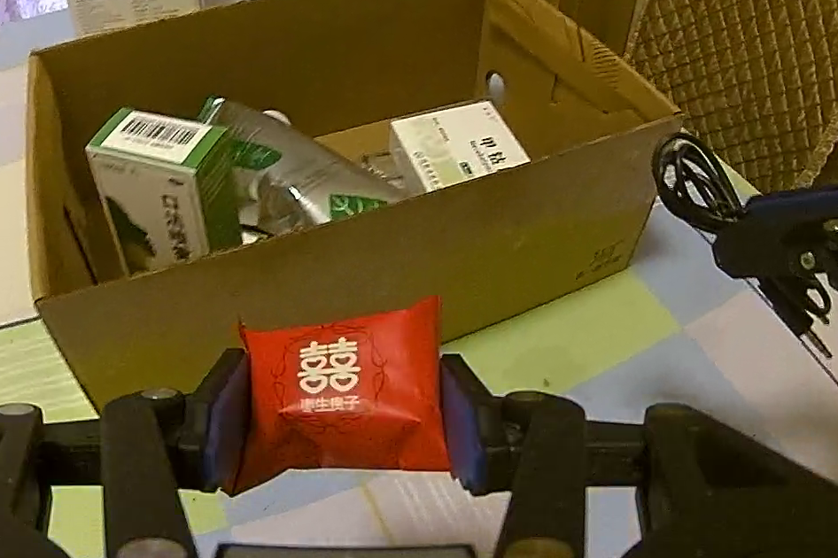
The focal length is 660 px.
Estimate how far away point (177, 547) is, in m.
0.062
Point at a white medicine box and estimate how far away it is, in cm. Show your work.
Location: (461, 158)
Opposite edges: (395, 161), (508, 128)
Size in pixels = sqrt((508 - 395)**2 + (161 - 128)**2) = 118 px
Physical size ~ 7.6 cm
Depth = focal length * physical size / size in pixels = 660 * 7.6 / 118 = 42.5 cm
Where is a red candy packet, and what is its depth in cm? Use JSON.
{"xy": [344, 392], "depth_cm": 13.5}
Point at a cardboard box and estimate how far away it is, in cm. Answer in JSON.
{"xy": [360, 255], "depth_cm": 28.7}
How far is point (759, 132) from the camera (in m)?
0.832
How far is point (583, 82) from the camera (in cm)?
39.6
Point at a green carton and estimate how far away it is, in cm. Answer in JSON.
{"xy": [169, 197], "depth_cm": 26.5}
